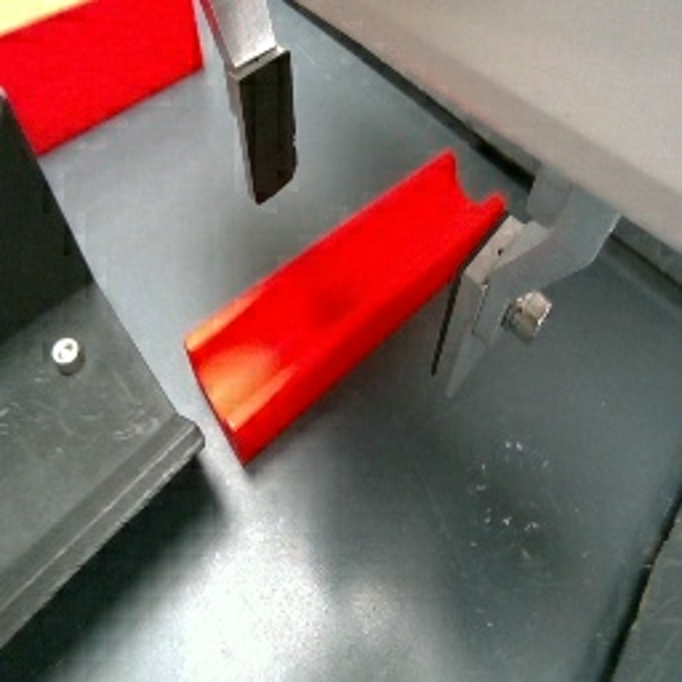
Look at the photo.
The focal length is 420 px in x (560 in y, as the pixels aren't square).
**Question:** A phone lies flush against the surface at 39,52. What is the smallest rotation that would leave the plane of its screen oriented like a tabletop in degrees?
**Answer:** 90°

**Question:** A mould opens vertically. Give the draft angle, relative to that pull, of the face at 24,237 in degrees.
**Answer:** 0°

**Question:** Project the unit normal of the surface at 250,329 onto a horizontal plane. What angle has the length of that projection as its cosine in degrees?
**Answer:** 29°

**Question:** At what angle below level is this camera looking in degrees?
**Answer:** 55°

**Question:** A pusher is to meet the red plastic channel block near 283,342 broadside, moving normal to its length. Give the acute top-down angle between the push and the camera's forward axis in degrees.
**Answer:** 38°

